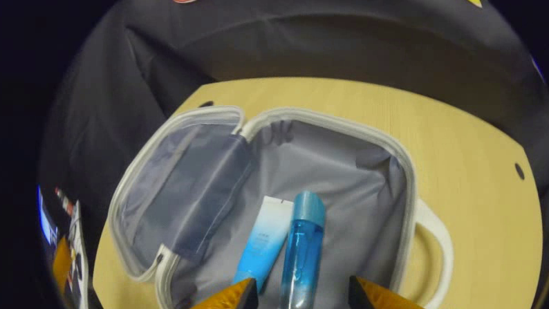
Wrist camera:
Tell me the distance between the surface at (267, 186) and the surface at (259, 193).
0.016 m
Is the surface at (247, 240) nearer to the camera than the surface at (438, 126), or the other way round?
the surface at (247, 240)
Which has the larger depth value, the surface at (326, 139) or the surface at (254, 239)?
the surface at (326, 139)
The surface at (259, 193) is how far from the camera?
0.303 m
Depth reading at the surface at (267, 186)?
0.305 m
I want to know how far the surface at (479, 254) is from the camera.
0.167 m
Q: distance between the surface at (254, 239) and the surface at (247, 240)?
0.011 m
